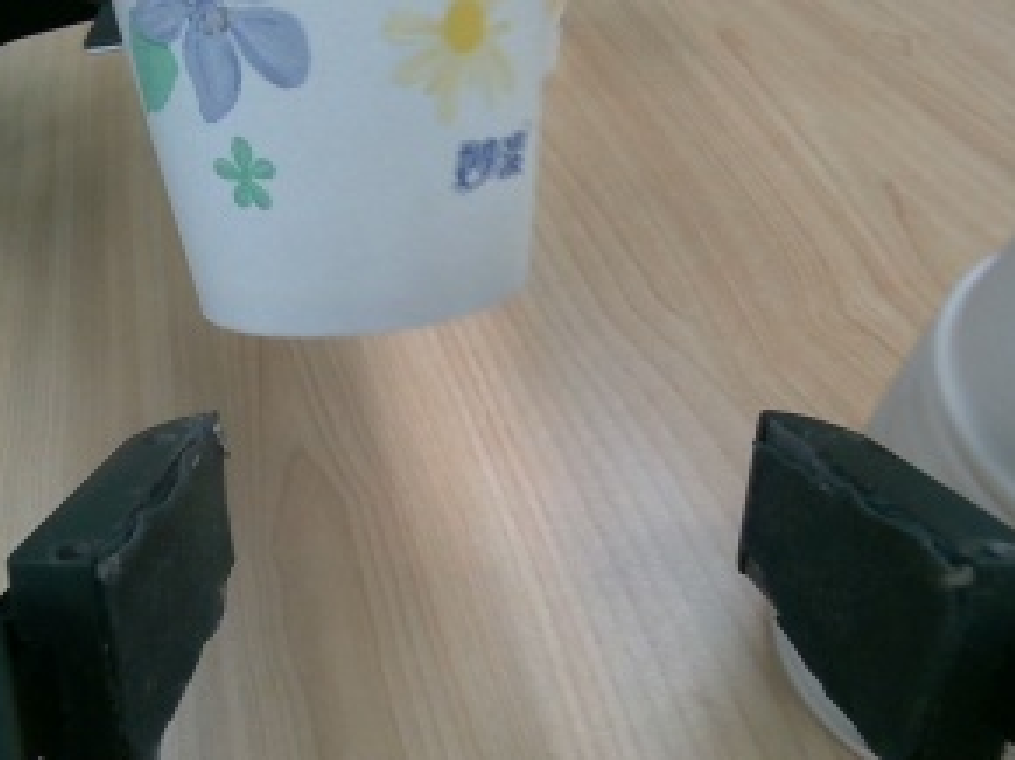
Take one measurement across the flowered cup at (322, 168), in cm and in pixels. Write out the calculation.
Real span ≈ 5.0 cm
Endpoints: (162, 168), (533, 168)
Apparent span = 533 - 162 = 371 px
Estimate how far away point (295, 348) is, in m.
0.256
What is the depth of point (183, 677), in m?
0.084
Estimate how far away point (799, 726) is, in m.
0.172
